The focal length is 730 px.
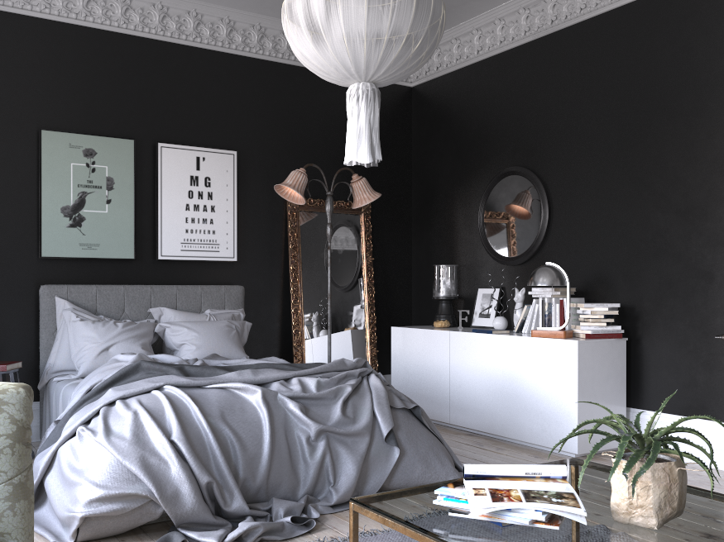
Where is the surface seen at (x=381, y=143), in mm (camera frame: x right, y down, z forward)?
(217, -1389, 8019)

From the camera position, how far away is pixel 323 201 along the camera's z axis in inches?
297

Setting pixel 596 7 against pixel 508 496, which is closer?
pixel 508 496

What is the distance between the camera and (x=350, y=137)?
138 inches

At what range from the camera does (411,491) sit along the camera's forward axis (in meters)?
2.50

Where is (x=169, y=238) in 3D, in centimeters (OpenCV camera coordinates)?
(-175, -29, 667)

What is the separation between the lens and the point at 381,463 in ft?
14.5

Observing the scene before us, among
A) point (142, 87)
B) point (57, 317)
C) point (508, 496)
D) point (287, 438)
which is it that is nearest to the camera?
point (508, 496)

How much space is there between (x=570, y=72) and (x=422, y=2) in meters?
3.46

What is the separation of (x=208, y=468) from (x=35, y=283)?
3091 millimetres

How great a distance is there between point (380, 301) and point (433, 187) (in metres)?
1.36

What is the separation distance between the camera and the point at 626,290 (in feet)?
19.0

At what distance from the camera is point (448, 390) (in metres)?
6.61

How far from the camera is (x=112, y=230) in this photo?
21.0 ft

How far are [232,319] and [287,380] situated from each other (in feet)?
7.20

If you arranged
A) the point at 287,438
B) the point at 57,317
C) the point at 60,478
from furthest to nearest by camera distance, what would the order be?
the point at 57,317 > the point at 287,438 > the point at 60,478

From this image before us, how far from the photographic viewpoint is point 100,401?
13.7 ft

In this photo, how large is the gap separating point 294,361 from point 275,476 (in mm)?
3132

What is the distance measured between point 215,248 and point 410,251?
231cm

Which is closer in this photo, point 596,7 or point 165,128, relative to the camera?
point 596,7

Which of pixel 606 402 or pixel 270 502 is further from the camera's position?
pixel 606 402

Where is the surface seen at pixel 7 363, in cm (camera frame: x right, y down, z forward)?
(-261, 68, 541)

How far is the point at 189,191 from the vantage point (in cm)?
679
